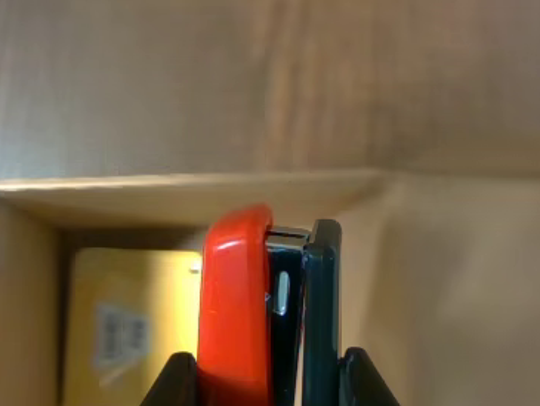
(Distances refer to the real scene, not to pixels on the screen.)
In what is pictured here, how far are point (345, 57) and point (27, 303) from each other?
0.21 metres

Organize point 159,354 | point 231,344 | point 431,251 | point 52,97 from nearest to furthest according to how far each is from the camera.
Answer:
point 231,344 < point 159,354 < point 52,97 < point 431,251

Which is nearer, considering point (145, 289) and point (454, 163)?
point (145, 289)

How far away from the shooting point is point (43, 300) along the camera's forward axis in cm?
20.5

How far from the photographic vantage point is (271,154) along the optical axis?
26.6 centimetres

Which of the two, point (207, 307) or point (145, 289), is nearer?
point (207, 307)

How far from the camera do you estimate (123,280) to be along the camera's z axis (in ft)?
0.76

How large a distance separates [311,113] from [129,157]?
0.10 meters

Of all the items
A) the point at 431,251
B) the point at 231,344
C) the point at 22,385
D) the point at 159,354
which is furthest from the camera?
the point at 431,251

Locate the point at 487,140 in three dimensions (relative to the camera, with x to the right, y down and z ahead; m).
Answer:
(0.130, -0.038, 0.290)

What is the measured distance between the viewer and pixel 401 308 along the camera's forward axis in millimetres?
264

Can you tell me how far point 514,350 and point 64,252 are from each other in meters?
0.25

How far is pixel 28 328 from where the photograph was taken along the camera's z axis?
0.18 m

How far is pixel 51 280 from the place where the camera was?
21.6 cm

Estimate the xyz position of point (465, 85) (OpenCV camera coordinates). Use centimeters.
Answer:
(11.8, -7.1, 29.4)

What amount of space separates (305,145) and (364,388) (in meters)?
0.21

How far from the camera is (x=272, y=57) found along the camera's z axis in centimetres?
27.6

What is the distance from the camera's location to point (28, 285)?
0.609 feet

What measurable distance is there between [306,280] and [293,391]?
2.0 cm

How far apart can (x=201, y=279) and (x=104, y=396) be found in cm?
17.3

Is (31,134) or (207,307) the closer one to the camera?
(207,307)

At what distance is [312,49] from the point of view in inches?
11.06

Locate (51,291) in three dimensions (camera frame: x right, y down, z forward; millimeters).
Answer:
(-100, 40, 215)
